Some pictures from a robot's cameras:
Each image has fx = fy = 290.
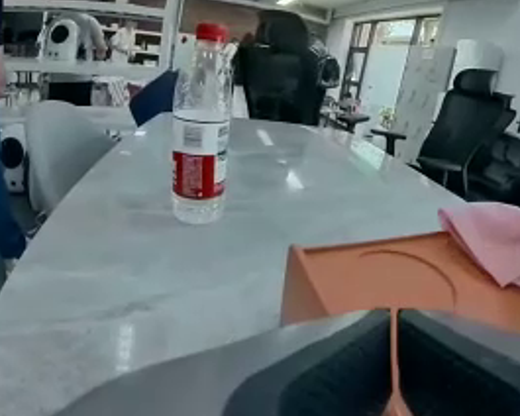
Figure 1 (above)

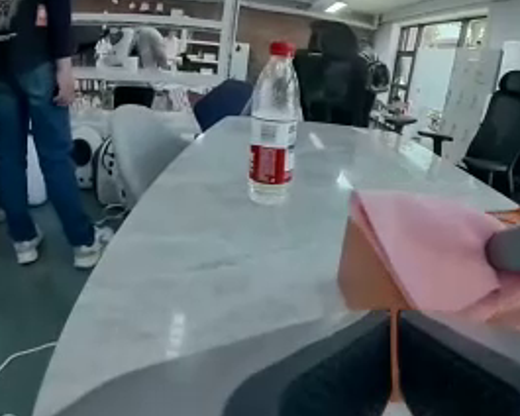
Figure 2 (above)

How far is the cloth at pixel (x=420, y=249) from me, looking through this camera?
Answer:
approx. 151 mm
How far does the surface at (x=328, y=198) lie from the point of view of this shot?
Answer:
approx. 467 mm
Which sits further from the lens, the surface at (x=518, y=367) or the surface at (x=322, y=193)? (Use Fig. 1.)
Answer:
the surface at (x=322, y=193)
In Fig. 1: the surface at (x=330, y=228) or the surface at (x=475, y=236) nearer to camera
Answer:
the surface at (x=475, y=236)
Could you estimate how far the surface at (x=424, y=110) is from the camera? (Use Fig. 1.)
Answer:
approx. 3051 mm
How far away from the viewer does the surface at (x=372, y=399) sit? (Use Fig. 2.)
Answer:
approx. 91 mm
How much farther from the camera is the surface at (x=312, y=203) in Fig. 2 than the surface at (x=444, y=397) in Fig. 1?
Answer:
384 mm
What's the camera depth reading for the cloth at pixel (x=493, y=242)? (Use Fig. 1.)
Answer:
approx. 200 mm
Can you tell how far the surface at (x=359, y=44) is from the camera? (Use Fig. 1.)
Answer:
approx. 4745 mm
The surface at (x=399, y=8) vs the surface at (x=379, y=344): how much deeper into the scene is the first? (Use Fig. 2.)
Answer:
approx. 4235 mm
